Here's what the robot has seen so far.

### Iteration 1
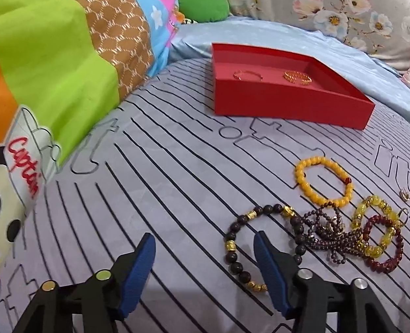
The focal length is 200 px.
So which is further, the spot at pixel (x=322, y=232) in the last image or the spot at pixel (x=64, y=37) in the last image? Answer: Between the spot at pixel (x=322, y=232) in the last image and the spot at pixel (x=64, y=37) in the last image, the more distant from the lens is the spot at pixel (x=64, y=37) in the last image.

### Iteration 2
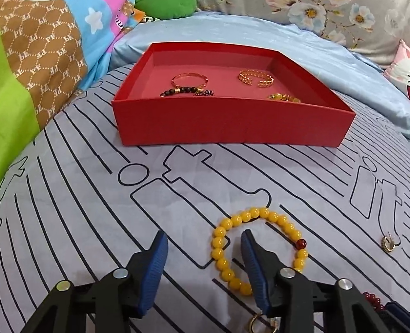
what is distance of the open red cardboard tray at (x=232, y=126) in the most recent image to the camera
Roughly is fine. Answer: The open red cardboard tray at (x=232, y=126) in the most recent image has a depth from the camera of 0.18 meters.
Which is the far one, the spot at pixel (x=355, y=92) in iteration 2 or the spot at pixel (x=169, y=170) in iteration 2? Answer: Of the spot at pixel (x=355, y=92) in iteration 2 and the spot at pixel (x=169, y=170) in iteration 2, the camera is farther from the spot at pixel (x=355, y=92) in iteration 2.
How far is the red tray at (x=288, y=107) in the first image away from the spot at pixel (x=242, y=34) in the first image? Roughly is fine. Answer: In the real scene, the red tray at (x=288, y=107) in the first image and the spot at pixel (x=242, y=34) in the first image are separated by 0.48 meters, point to point.
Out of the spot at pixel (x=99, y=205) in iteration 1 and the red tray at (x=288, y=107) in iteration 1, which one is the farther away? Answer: Given the spot at pixel (x=99, y=205) in iteration 1 and the red tray at (x=288, y=107) in iteration 1, the farther one from the lens is the red tray at (x=288, y=107) in iteration 1.
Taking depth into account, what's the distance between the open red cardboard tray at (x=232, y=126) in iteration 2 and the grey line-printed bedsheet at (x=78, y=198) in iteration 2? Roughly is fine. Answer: From the open red cardboard tray at (x=232, y=126) in iteration 2 to the grey line-printed bedsheet at (x=78, y=198) in iteration 2 it is 0.14 meters.
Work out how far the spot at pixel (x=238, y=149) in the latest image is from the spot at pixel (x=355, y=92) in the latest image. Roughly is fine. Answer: Measured in 3D, the distance from the spot at pixel (x=238, y=149) in the latest image to the spot at pixel (x=355, y=92) in the latest image is 0.38 meters.
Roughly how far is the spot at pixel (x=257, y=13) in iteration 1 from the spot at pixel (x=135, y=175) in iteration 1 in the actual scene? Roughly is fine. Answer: The segment joining the spot at pixel (x=257, y=13) in iteration 1 and the spot at pixel (x=135, y=175) in iteration 1 has a length of 1.22 meters.
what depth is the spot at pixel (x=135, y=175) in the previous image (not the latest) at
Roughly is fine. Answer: The picture puts the spot at pixel (x=135, y=175) in the previous image (not the latest) at a depth of 0.17 meters.
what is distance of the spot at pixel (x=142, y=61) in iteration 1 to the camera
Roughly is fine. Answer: The picture puts the spot at pixel (x=142, y=61) in iteration 1 at a depth of 0.32 meters.
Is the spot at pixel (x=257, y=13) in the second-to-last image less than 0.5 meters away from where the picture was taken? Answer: No.
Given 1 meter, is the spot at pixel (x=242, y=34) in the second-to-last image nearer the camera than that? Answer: Yes.
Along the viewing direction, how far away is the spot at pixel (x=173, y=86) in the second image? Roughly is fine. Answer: In camera coordinates, the spot at pixel (x=173, y=86) in the second image has a depth of 0.28 meters.
